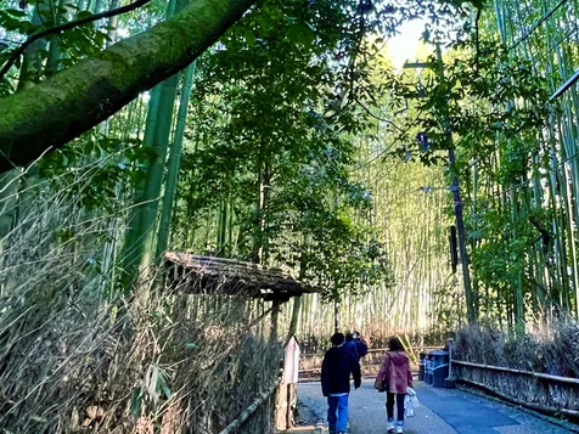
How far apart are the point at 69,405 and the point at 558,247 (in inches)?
408

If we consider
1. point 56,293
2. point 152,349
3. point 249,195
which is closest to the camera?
point 56,293

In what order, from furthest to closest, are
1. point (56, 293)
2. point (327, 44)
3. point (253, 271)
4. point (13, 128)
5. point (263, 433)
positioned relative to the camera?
point (253, 271)
point (263, 433)
point (327, 44)
point (56, 293)
point (13, 128)

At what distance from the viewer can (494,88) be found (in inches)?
197

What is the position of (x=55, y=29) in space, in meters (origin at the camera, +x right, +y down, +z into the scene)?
(-0.66, -0.56, 2.12)

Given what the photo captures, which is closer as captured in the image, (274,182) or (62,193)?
(62,193)

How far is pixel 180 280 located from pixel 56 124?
2.78 meters

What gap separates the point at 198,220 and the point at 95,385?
33.7ft

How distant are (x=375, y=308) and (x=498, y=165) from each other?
36.3 ft

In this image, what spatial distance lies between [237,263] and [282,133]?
181cm

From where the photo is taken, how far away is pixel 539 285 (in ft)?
39.6

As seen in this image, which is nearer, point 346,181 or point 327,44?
point 327,44

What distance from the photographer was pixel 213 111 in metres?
9.24

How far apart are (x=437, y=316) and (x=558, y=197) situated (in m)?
12.0

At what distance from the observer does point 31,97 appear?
177 centimetres

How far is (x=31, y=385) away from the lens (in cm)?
187

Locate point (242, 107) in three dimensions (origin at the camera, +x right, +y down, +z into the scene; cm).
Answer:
(-45, -118, 727)

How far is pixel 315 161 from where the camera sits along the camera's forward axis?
11.2 meters

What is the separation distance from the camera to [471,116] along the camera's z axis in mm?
5290

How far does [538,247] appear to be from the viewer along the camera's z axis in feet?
40.1

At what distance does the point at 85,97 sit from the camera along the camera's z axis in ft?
5.95

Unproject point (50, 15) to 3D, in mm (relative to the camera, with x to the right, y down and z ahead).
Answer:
(-972, -864, 3044)

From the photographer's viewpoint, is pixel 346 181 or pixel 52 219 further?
pixel 346 181
